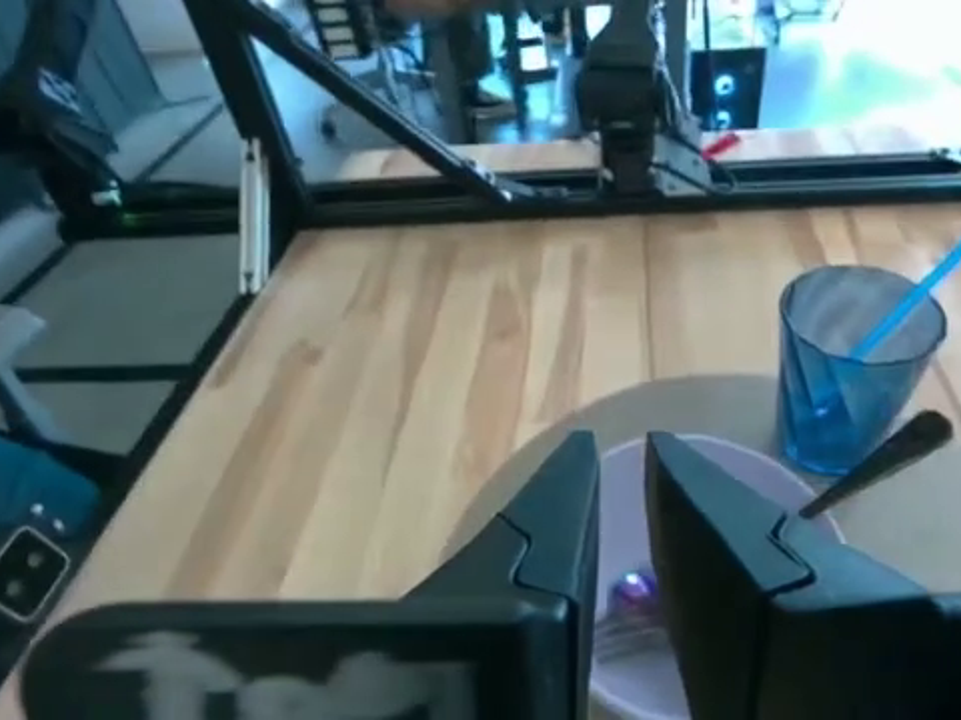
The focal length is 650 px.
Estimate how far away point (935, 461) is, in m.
0.423
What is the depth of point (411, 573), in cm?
39.4
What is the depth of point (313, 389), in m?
0.523
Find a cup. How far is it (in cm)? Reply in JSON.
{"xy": [843, 393], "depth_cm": 36.0}
